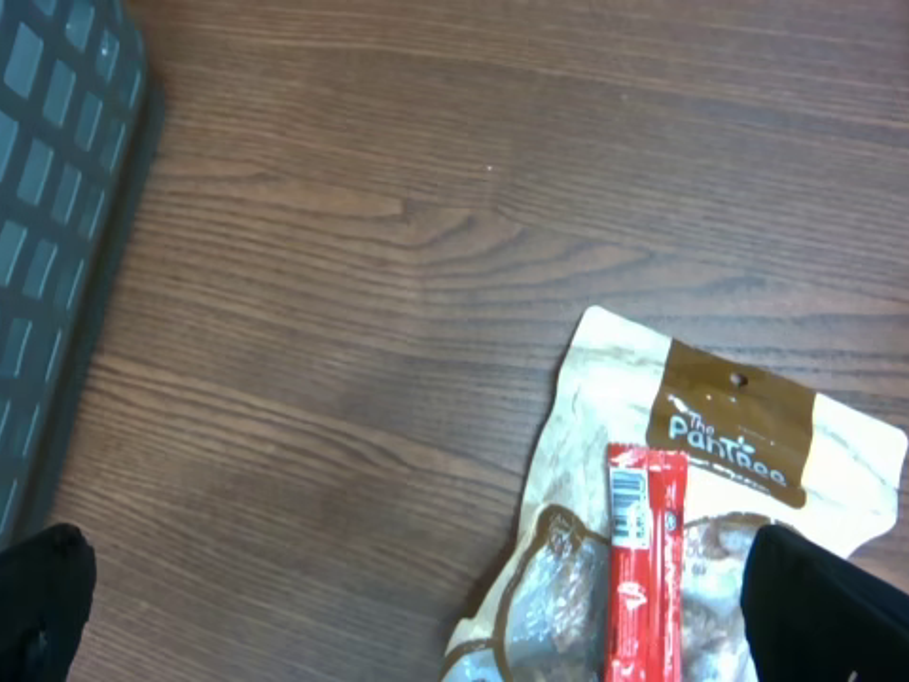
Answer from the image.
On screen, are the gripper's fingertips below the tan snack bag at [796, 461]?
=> yes
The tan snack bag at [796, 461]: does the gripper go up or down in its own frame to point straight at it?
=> down
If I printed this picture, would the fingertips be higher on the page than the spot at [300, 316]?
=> no
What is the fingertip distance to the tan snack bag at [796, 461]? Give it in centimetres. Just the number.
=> 24.6
